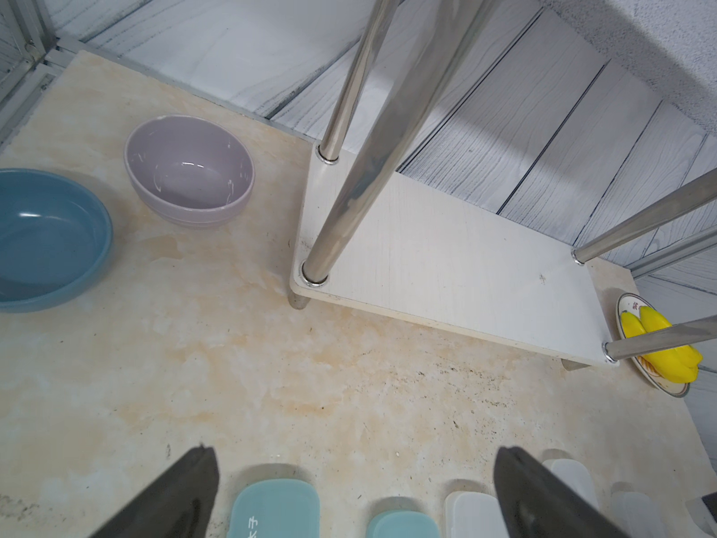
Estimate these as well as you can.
> Would turning the camera left swing it toward or away from the smaller lilac bowl at (188, 163)?
toward
> If the camera pans right, does the smaller lilac bowl at (188, 163) leave the frame later or earlier than whatever is at the centre right now?
earlier
